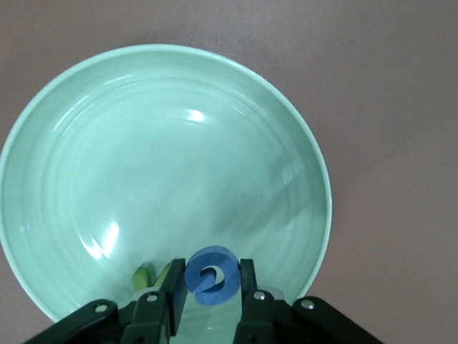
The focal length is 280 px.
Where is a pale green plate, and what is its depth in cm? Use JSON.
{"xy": [143, 143], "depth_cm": 17.7}
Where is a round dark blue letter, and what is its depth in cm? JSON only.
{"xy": [211, 277], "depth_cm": 15.1}
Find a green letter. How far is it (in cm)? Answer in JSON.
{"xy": [143, 276], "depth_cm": 19.0}
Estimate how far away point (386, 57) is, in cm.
17.3
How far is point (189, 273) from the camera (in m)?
0.150
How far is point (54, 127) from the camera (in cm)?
16.3
